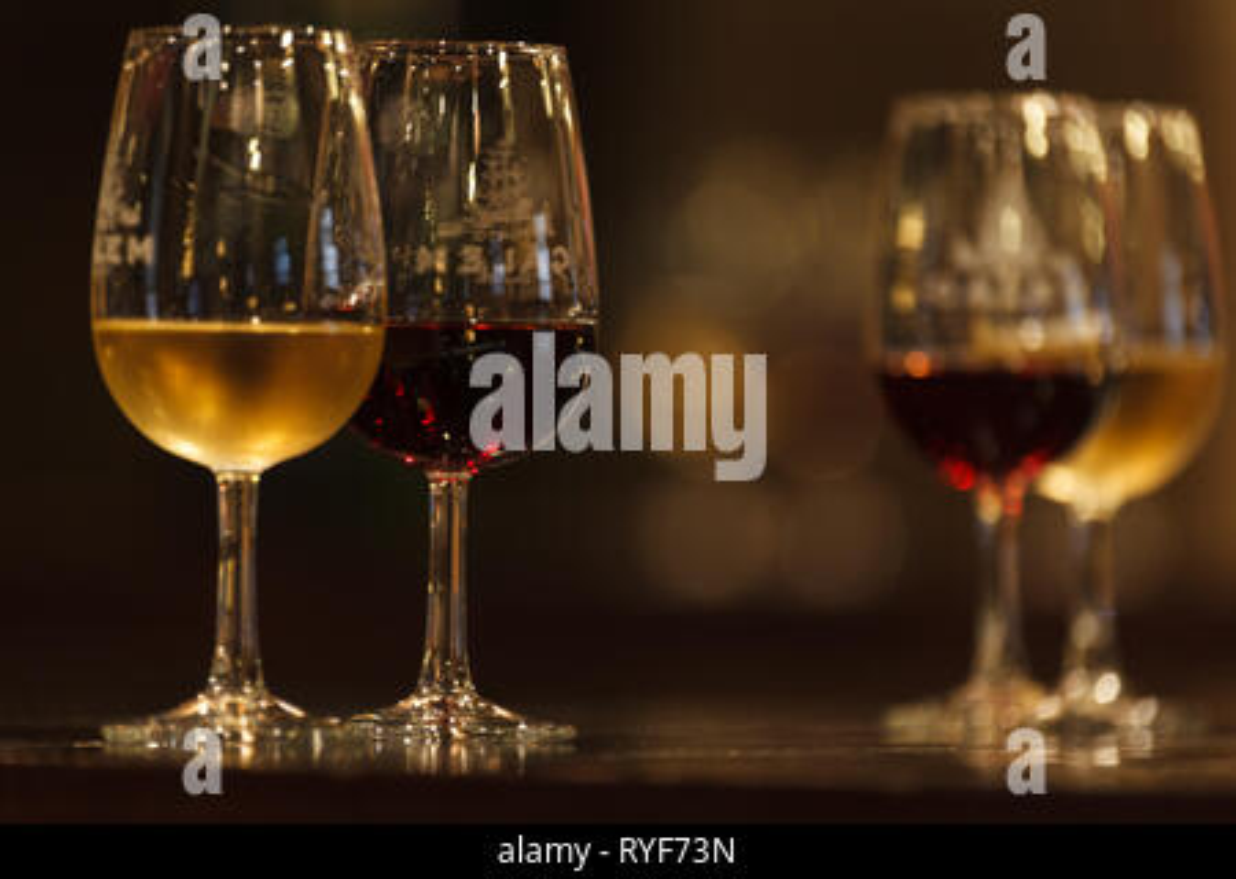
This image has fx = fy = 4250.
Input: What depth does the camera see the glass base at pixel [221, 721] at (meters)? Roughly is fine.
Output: About 0.92 m.
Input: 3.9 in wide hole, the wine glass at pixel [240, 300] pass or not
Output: Yes.
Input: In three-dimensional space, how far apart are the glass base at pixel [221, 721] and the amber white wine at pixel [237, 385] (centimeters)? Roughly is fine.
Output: About 7 cm.
